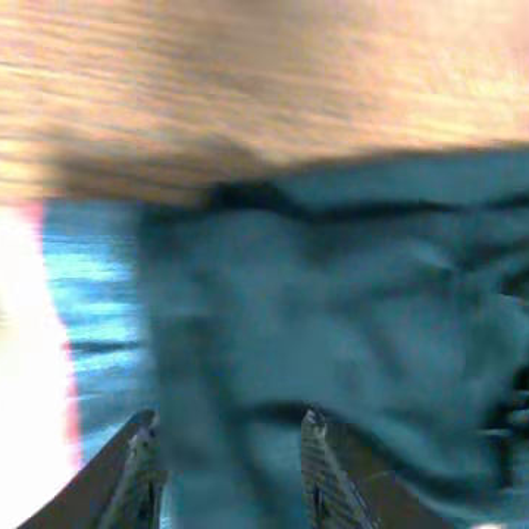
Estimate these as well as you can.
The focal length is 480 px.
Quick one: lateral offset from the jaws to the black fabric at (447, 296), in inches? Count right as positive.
4.5
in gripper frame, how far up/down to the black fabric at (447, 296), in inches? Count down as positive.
2.1
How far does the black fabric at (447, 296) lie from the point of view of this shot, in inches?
9.9
